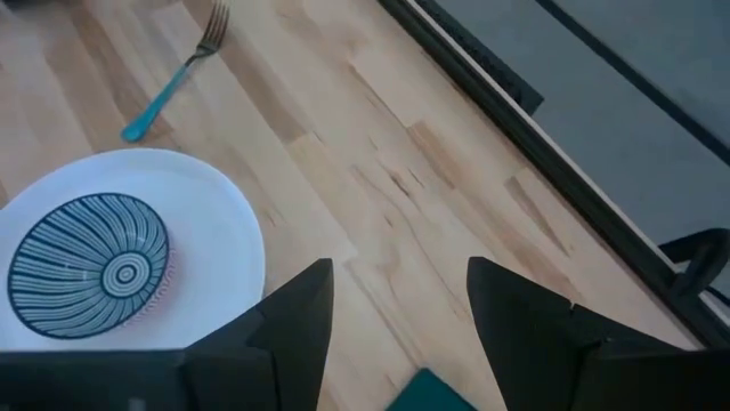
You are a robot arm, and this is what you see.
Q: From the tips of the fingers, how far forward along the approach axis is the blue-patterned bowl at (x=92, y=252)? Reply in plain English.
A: The remaining forward travel before the fingers are even with the blue-patterned bowl at (x=92, y=252) is 19.0cm.
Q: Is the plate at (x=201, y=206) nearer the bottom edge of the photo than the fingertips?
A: No.
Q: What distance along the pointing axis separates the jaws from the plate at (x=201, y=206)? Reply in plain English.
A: Measured along the approach axis, the fingertips are short of the plate at (x=201, y=206) by 25.4cm.
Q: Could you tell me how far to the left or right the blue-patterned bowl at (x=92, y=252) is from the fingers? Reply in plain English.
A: The left-right offset of the blue-patterned bowl at (x=92, y=252) with respect to the end effector is 25.2cm left.
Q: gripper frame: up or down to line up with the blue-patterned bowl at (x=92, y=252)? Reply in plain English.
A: To aim directly at the blue-patterned bowl at (x=92, y=252), the end effector must shift, in its own frame, down.
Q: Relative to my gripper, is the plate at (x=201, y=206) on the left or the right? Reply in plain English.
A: To grasp the plate at (x=201, y=206), the jaws have to slide left.
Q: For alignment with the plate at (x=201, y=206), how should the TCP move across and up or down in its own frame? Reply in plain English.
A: Aligning the claw with the plate at (x=201, y=206) in the end effector's frame takes 18.0cm left and 7.5cm down.
